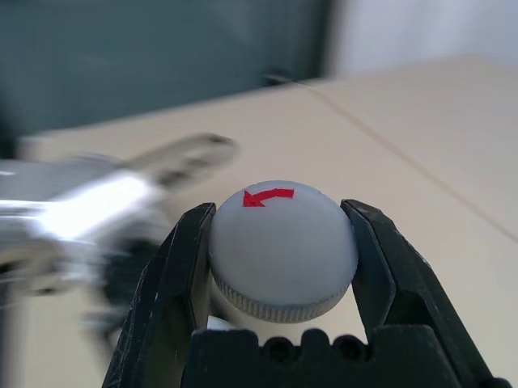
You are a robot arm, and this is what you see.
Question: Can you estimate how wide the round grey cap actually is in cm? Round it. Just the number.
Answer: 5

